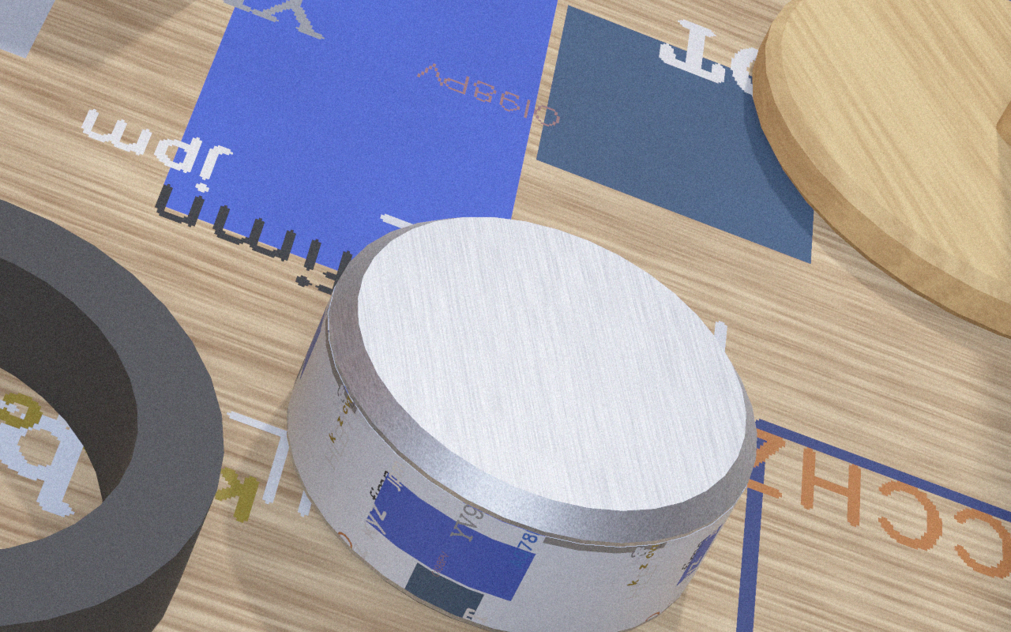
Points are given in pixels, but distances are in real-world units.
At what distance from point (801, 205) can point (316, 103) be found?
12.0 cm

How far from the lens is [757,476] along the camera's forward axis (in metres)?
0.54

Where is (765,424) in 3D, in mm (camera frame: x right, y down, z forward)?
(55, 23, 553)

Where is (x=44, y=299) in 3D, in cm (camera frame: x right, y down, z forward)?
(-8.3, -0.3, 47.2)

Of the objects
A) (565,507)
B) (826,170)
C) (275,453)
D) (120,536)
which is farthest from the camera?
(826,170)

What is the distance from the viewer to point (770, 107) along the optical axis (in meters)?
0.63

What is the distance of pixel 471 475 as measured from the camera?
1.499 ft

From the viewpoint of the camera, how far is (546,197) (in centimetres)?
58.6

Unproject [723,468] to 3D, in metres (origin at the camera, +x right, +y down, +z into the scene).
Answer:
(0.040, 0.028, 0.481)

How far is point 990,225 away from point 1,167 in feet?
0.76

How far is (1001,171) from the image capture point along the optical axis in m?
0.64

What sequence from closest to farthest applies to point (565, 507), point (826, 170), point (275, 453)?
point (565, 507)
point (275, 453)
point (826, 170)

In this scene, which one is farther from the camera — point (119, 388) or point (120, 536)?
point (119, 388)

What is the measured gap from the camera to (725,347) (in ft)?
1.86

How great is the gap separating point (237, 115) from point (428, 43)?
0.07 metres

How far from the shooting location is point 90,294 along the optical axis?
18.57 inches

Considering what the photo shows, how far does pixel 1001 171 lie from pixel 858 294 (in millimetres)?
60

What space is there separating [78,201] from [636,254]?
0.13 meters

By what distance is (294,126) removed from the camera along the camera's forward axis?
57.2 cm

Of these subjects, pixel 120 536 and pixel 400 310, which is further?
pixel 400 310

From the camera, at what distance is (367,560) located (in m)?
0.47

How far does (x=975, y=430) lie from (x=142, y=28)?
0.668 ft

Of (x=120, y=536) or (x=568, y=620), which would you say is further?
(x=568, y=620)
